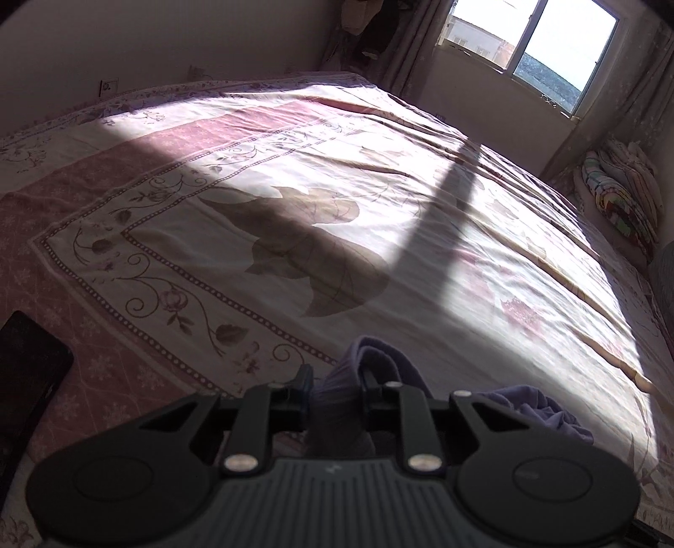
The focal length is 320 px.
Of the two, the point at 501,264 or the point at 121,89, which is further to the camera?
the point at 121,89

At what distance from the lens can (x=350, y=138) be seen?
609 mm

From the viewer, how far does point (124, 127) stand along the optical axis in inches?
15.35

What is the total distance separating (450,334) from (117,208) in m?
0.37

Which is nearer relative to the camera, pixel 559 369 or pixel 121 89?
pixel 559 369

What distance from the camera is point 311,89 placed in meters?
0.86

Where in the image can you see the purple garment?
(349, 380)

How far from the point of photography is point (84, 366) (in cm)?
16.2

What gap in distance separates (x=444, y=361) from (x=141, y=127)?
0.57m

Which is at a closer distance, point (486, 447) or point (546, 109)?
point (486, 447)

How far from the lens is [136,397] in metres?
0.17

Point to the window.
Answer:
[530,47]

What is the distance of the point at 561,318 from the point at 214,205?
0.54 metres

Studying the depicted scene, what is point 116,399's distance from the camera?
15.9cm

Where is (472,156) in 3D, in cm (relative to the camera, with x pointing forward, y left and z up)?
(93.4, -48.1, 48.5)

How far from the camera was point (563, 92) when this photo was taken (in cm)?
158.9

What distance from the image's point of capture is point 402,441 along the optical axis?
0.227 ft

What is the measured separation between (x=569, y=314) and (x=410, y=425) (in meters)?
0.54

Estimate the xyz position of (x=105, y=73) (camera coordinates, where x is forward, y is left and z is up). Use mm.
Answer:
(765, 911, 898)
